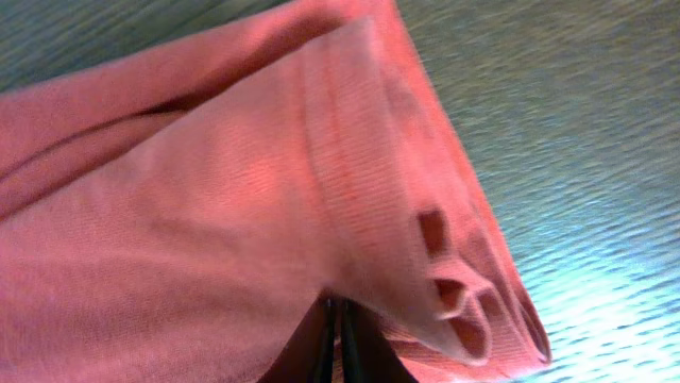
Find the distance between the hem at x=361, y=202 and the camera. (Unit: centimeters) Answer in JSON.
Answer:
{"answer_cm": 8.4}
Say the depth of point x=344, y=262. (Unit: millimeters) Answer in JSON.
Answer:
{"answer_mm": 88}
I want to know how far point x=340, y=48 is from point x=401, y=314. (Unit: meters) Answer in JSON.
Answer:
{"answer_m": 0.069}
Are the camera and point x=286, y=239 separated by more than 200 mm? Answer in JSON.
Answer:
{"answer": false}
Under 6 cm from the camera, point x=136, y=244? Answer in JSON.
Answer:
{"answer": false}
